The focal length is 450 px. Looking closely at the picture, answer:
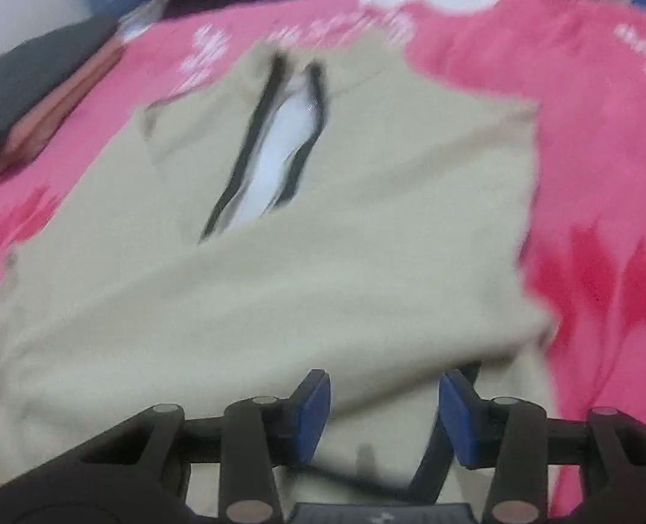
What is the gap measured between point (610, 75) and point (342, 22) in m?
0.364

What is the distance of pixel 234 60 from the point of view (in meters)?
0.577

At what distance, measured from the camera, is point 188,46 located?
0.660 m

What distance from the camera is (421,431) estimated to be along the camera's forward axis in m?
0.217

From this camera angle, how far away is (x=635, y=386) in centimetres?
20.8

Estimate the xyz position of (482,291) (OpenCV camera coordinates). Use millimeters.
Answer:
(94, 17, 254)

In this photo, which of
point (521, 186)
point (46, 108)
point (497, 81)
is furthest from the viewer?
point (46, 108)

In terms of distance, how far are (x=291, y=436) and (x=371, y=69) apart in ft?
1.481

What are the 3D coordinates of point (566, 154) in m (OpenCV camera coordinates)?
(0.203, -0.095, 0.337)

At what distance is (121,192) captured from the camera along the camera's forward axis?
435 millimetres

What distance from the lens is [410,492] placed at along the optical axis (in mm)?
195

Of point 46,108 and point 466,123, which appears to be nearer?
point 466,123

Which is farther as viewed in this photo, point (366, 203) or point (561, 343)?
point (366, 203)

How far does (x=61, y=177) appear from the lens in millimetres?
514

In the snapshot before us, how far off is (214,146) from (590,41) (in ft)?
1.527

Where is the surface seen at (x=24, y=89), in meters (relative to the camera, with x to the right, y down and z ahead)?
(-0.478, -0.277, 0.561)

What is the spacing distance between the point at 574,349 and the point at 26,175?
687mm

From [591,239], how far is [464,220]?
96 mm

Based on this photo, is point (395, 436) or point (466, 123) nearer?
point (395, 436)

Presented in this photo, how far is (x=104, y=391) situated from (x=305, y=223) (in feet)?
0.600

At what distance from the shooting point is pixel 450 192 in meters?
0.310

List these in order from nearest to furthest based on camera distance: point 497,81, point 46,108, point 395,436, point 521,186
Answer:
point 395,436
point 521,186
point 497,81
point 46,108

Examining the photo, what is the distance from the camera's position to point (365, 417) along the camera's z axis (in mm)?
231
